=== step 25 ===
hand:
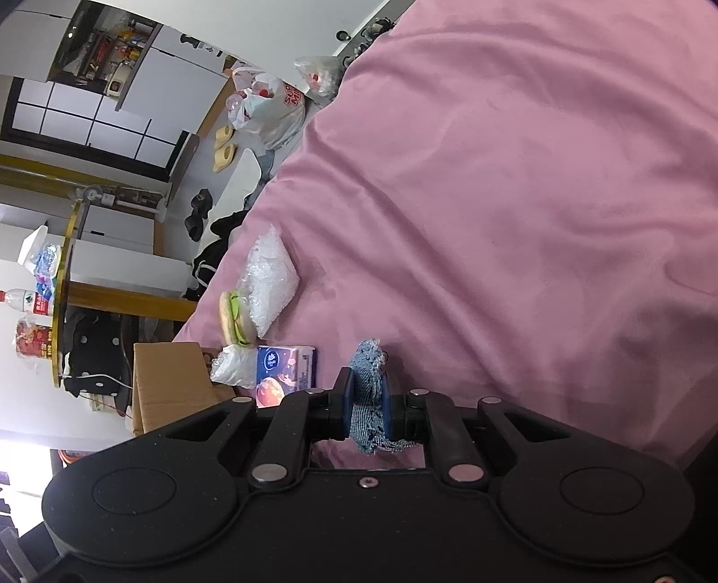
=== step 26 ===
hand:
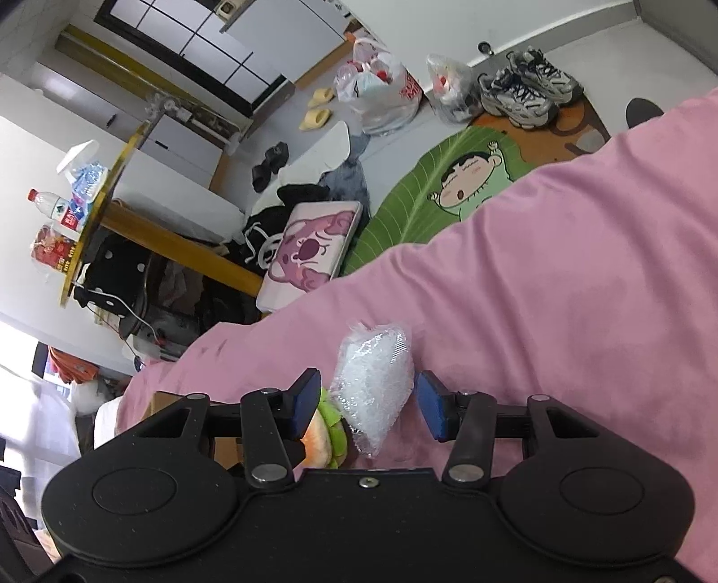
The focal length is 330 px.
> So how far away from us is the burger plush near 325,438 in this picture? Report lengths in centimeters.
18.5 cm
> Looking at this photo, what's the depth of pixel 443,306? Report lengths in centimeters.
18.8 cm
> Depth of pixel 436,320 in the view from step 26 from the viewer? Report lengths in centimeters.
18.7 cm
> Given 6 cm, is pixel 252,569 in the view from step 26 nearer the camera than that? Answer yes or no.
yes
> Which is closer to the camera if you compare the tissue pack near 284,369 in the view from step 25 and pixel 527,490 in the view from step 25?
pixel 527,490 in the view from step 25
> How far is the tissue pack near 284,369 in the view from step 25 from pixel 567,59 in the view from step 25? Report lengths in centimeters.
25.3 cm
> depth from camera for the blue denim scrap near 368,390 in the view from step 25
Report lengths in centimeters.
13.2 cm
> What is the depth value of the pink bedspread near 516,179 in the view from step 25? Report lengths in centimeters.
13.8 cm
